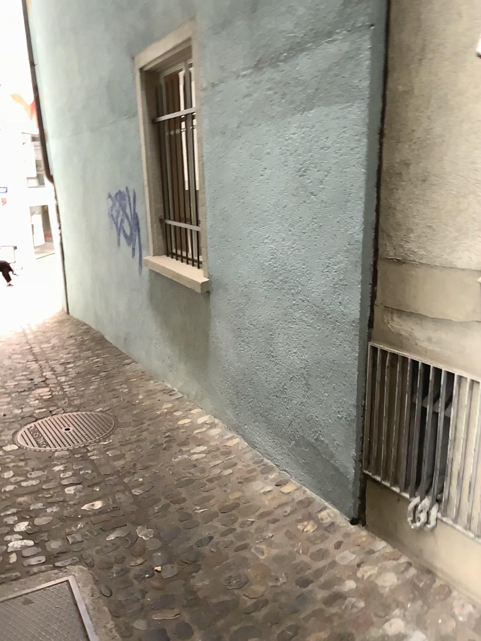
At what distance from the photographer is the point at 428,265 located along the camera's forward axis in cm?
198

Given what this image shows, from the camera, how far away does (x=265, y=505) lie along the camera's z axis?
2740mm

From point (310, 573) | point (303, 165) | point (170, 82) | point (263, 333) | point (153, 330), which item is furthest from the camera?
point (153, 330)

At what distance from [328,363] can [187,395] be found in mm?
2076

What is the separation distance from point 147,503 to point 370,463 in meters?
1.22

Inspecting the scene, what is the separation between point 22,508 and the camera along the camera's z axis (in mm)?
2846

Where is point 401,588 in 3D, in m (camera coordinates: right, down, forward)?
(0.64, 1.08, 2.10)

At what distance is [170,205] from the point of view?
438 cm

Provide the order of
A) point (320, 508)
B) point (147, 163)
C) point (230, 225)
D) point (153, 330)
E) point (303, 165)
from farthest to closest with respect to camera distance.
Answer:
point (153, 330) > point (147, 163) > point (230, 225) > point (320, 508) > point (303, 165)

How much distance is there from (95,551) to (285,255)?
169cm

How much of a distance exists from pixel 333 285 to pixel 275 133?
0.85m

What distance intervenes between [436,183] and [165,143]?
2912 millimetres

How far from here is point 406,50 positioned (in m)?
1.92

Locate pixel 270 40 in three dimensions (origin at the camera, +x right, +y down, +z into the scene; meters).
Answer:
(0.15, -1.32, 2.58)

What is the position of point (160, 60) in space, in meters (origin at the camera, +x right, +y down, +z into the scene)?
(-0.58, -1.87, 3.93)

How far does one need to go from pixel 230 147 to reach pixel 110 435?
212 centimetres

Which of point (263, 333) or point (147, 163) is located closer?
point (263, 333)

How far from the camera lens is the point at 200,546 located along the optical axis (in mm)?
2467

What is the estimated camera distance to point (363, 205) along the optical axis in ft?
7.00

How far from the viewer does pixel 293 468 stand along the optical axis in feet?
9.73

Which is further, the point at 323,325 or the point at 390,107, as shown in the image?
the point at 323,325

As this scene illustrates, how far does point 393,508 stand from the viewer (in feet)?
7.57

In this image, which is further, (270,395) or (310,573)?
(270,395)
